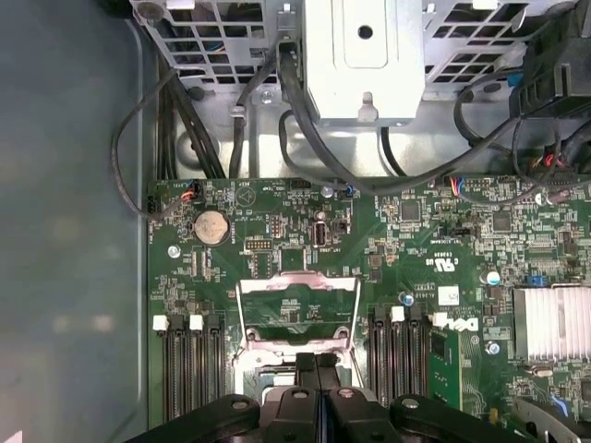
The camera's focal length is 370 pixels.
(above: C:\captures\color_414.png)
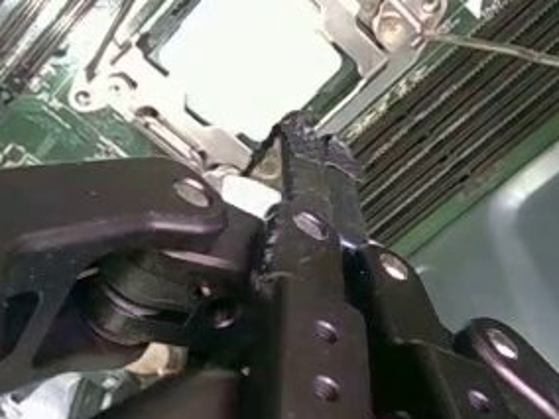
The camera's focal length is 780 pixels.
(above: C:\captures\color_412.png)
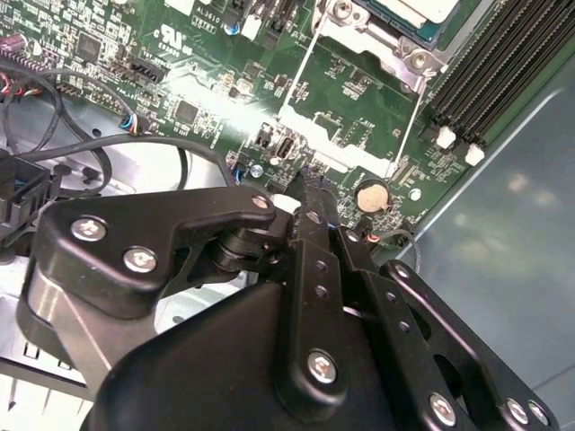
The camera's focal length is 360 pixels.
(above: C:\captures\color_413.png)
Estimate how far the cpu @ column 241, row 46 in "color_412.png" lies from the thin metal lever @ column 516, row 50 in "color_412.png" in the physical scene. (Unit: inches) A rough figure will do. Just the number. 3
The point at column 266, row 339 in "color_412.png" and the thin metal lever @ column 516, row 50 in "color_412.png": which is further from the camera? thin metal lever @ column 516, row 50 in "color_412.png"
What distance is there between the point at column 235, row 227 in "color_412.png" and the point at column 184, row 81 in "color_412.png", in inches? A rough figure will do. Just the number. 5
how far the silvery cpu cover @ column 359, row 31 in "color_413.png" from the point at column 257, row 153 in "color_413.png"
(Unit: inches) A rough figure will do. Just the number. 3
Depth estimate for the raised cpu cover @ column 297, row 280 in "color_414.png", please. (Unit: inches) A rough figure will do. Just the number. 9
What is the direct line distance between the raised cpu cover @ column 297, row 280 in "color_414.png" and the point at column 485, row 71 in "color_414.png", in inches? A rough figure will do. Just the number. 7
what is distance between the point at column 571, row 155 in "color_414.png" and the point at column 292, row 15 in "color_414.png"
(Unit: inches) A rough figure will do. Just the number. 8
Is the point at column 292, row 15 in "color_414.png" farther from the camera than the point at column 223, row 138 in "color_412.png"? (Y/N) N.
